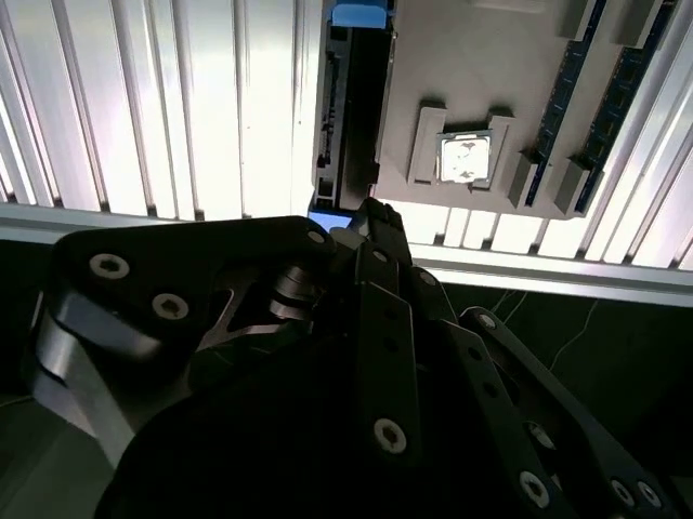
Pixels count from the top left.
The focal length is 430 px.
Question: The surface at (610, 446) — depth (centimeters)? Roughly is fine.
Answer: 9 centimeters from the camera.

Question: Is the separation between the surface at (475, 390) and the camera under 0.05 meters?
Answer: No.

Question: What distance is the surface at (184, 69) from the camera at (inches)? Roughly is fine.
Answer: It's 12 inches away.

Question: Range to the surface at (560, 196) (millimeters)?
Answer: It's about 313 millimeters away.

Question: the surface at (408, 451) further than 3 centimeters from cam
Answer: Yes.

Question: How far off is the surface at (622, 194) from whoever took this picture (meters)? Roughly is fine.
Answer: Close to 0.33 meters.

